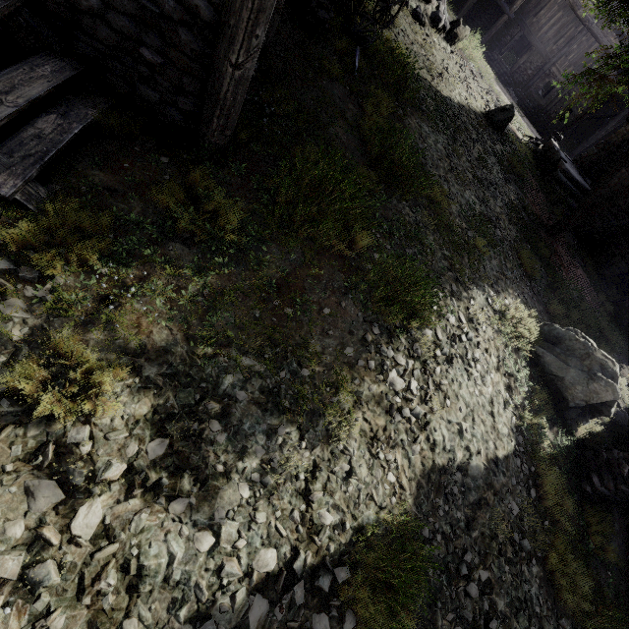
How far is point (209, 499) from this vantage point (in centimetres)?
314

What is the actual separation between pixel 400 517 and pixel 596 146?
76.8ft

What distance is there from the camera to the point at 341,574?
3.42m

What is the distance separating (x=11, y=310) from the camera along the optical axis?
2.96 metres

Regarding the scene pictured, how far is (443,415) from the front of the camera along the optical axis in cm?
505

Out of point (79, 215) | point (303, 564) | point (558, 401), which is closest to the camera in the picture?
point (303, 564)

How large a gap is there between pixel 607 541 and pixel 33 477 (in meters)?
9.36

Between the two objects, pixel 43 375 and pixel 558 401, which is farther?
pixel 558 401

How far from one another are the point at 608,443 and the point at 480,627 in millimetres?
6240

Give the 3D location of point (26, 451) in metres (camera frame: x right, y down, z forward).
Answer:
(-2.41, 1.15, 2.63)

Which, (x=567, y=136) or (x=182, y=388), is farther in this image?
(x=567, y=136)

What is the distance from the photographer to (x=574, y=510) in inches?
230

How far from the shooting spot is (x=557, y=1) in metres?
21.3

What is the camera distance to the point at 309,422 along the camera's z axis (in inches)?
157

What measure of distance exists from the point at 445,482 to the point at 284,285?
3703 millimetres

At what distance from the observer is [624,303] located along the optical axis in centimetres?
1354

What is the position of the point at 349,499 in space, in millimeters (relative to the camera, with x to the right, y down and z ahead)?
(423, 2247, 3814)

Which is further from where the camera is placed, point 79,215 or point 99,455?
point 79,215

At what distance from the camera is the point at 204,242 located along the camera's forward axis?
14.3 ft

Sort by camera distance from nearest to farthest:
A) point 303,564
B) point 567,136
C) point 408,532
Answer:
point 303,564
point 408,532
point 567,136

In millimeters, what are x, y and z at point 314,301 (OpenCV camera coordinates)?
(-7, -194, 4605)

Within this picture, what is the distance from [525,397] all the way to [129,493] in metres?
7.19

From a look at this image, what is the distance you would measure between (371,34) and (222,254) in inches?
380
